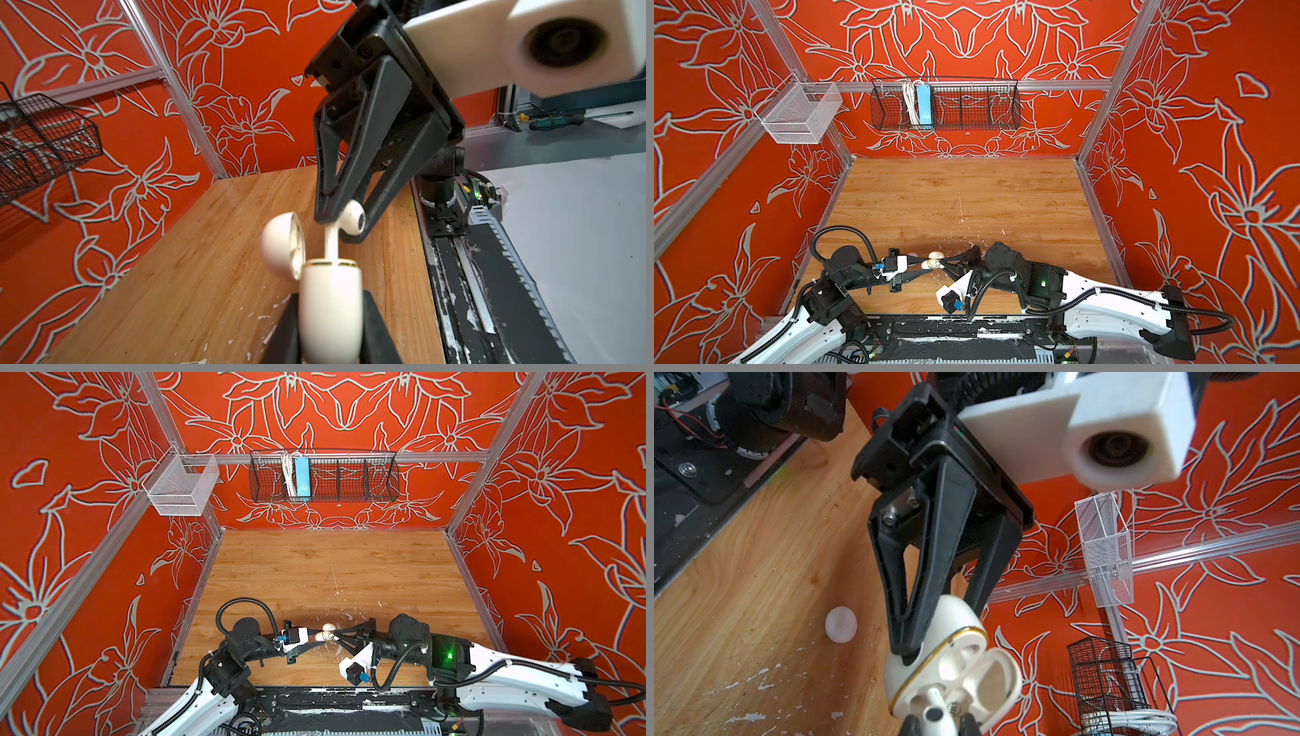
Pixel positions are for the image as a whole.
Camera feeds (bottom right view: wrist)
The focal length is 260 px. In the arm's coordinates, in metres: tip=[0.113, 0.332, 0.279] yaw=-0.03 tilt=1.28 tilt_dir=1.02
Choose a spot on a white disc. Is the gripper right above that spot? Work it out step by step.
White disc: pixel (840, 624)
Spot straight below the gripper: (654, 734)
Offset right in the picture ≈ 0.141 m
Offset up in the picture ≈ 0.127 m
Picture right, in the arm's axes = (cos(yaw), sin(yaw)) = (cos(-0.03), sin(-0.03)) = (1.000, -0.030)
Picture up, in the arm's axes = (-sin(yaw), cos(yaw)) = (0.030, 1.000)
Move = offset right * picture right + offset up * picture up = 0.141 * (1.000, -0.030) + 0.127 * (0.030, 1.000) = (0.145, 0.123) m
New position = tip + move = (0.113, 0.332) + (0.145, 0.123) = (0.258, 0.455) m
Distance to move = sqrt(0.145^2 + 0.123^2) = 0.190 m
Lined up (within 0.02 m)? 0.190 >= 0.02, so no
